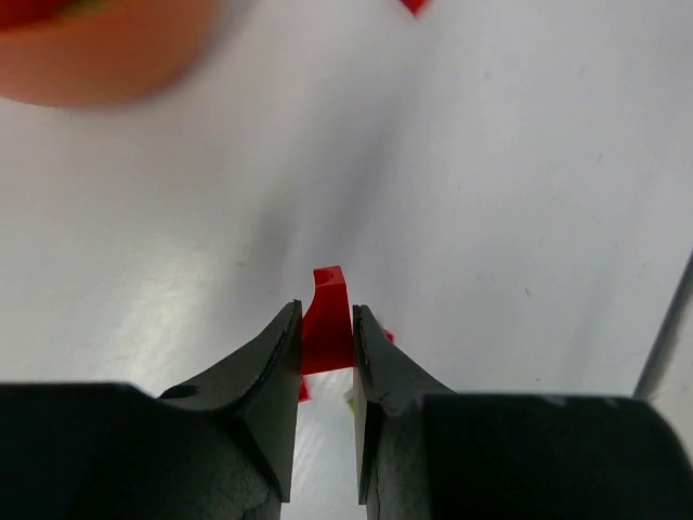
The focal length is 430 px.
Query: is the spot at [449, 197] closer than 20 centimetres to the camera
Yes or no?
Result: No
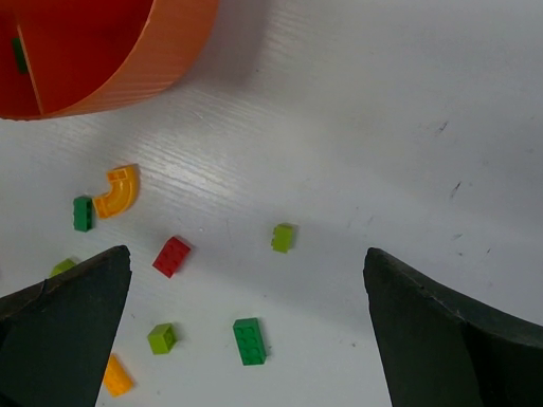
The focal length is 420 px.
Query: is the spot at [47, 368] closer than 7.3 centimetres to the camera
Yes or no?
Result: No
